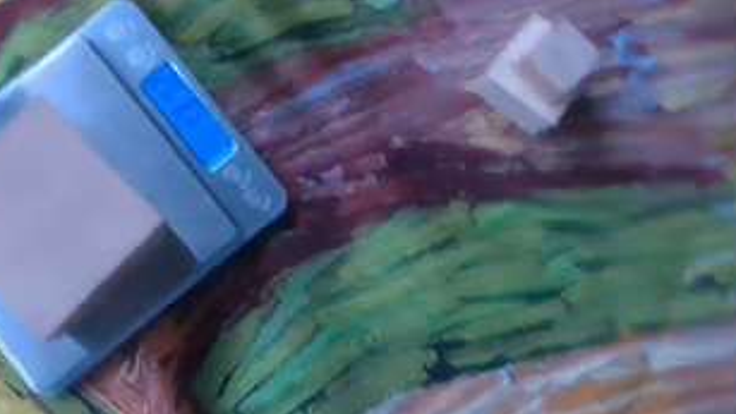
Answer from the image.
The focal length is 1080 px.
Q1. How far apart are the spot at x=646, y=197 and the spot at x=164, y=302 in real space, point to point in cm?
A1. 19.7 cm

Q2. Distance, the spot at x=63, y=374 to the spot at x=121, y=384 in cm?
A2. 2.4 cm

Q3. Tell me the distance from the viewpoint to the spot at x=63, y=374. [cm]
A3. 40.7 cm

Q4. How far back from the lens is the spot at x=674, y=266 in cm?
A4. 45.0 cm

